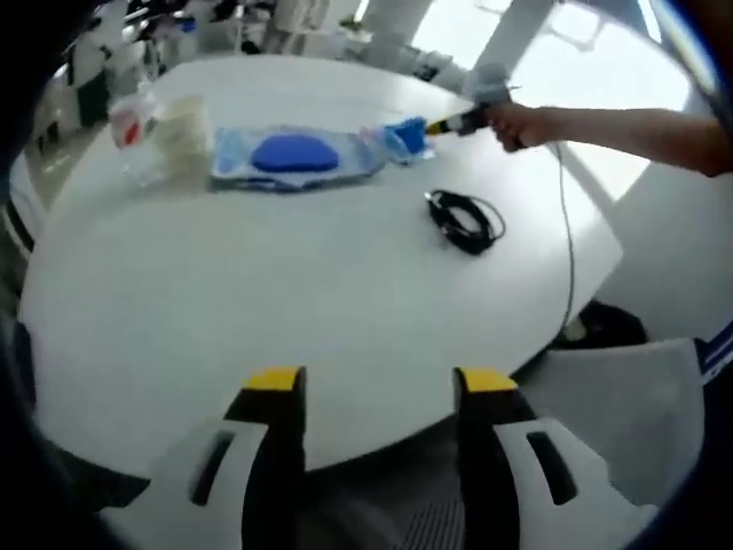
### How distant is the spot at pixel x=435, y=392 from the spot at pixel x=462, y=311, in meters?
Close to 0.088 m.

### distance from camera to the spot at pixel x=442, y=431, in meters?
0.157 m, roughly.

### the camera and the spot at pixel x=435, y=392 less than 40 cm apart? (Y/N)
Y

